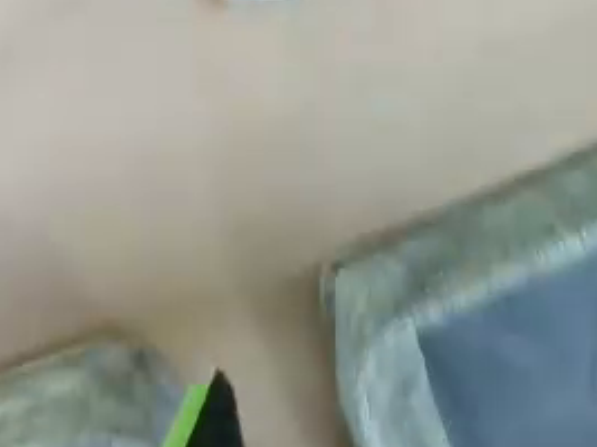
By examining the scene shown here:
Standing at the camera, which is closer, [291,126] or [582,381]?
[291,126]

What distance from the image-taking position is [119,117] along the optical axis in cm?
33.4

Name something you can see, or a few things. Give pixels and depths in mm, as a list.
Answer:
- baskets [586,177]: 330 mm

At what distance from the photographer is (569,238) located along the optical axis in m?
0.28

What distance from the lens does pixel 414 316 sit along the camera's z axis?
0.27 metres

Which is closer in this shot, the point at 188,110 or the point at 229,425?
the point at 229,425

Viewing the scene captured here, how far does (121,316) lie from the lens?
1.145ft

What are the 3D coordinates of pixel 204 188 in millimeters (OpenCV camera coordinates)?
(-40, -14, 344)

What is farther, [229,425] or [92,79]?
[92,79]

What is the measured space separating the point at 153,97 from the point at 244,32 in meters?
0.05

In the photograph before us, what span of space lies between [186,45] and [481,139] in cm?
13.6

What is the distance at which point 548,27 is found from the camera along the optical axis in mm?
348

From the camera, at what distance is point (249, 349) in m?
0.36

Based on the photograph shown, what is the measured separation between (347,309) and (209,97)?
0.347ft

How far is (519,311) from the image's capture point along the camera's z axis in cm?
36.4

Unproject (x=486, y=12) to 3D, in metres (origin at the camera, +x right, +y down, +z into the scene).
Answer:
(0.082, -0.094, 0.344)

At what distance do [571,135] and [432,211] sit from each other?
0.246ft

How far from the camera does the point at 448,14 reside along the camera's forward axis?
1.123ft
